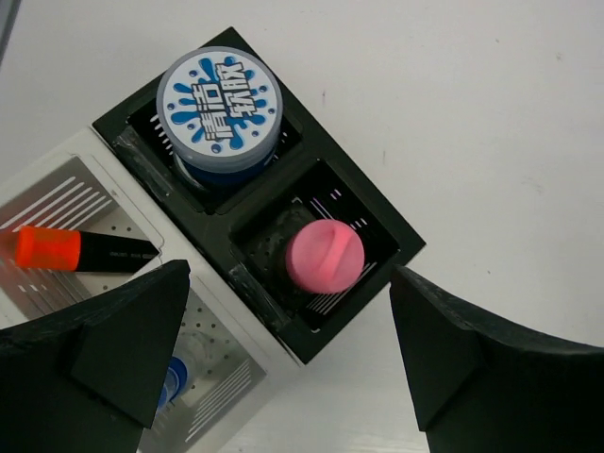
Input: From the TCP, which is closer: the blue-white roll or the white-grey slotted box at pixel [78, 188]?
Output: blue-white roll
